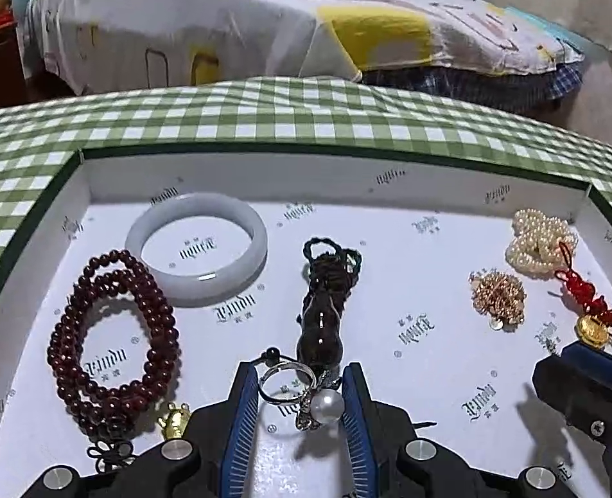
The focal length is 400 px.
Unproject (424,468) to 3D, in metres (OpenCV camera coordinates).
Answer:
(0.024, 0.043, 0.068)

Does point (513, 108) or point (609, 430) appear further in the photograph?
point (513, 108)

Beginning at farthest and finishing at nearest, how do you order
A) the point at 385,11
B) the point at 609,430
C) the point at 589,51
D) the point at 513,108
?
1. the point at 589,51
2. the point at 513,108
3. the point at 385,11
4. the point at 609,430

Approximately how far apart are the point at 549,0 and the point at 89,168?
66.27 inches

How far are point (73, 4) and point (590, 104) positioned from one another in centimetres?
195.6

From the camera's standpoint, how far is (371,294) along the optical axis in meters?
0.175

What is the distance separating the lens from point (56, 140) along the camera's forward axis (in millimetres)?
260

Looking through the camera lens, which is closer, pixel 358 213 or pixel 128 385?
pixel 128 385

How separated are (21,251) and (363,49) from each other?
1.453 ft

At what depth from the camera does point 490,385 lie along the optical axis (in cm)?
14.3

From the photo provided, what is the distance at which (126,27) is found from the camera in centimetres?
69.6

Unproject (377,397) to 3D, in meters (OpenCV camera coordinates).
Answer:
(0.027, 0.054, 0.137)

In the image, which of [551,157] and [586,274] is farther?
[551,157]

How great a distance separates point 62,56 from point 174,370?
60.04 inches

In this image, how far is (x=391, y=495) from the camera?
2.52 inches

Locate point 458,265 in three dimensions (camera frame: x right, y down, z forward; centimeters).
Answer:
(7.9, 0.7, 19.4)

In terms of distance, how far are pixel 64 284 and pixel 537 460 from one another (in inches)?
8.64

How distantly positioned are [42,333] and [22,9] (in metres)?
2.214

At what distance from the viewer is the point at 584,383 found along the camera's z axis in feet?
0.340

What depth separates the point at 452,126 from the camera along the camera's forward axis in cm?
29.6

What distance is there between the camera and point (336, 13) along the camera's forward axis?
41.3 centimetres

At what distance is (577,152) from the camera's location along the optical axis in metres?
0.408

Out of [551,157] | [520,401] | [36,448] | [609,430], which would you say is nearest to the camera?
[609,430]
